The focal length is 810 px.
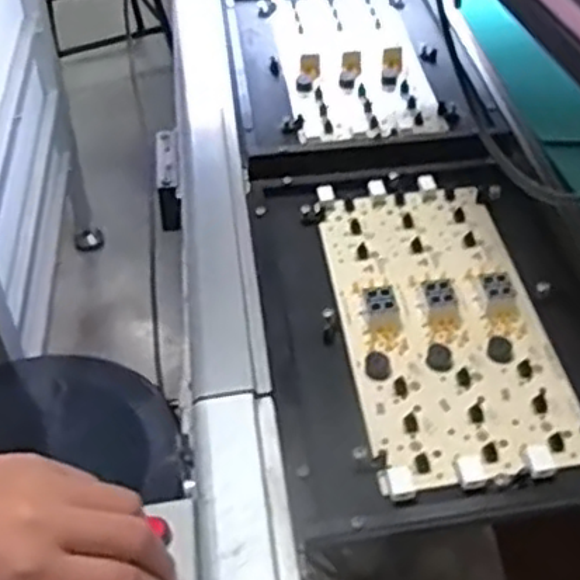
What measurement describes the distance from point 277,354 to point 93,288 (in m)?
1.20

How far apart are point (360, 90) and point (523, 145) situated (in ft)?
0.55

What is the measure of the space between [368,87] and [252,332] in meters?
0.32

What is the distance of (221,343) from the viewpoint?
1.736 feet

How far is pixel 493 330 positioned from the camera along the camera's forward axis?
53.8 cm

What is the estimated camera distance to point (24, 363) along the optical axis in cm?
95.4

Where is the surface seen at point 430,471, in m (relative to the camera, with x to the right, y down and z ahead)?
(0.081, 0.103, 0.465)

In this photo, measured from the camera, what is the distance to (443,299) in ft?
1.77

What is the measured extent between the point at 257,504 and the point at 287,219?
0.24 metres

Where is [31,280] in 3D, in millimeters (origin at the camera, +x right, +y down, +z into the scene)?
(-361, -16, 1175)

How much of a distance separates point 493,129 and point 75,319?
1093 mm

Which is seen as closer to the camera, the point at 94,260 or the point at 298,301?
the point at 298,301

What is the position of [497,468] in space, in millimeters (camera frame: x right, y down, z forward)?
(119, 102, 461)

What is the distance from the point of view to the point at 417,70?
0.77 metres

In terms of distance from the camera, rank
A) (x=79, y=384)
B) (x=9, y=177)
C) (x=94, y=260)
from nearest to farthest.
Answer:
(x=79, y=384) < (x=9, y=177) < (x=94, y=260)

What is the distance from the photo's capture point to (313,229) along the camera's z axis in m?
0.62

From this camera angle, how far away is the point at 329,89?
75.4 cm

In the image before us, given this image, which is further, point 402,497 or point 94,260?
point 94,260

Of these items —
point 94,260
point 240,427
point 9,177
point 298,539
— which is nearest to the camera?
point 298,539

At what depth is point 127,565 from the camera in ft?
1.20

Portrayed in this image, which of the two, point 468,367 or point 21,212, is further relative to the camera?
point 21,212

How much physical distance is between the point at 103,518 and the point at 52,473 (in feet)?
0.10

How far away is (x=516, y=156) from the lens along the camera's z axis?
65.6 centimetres
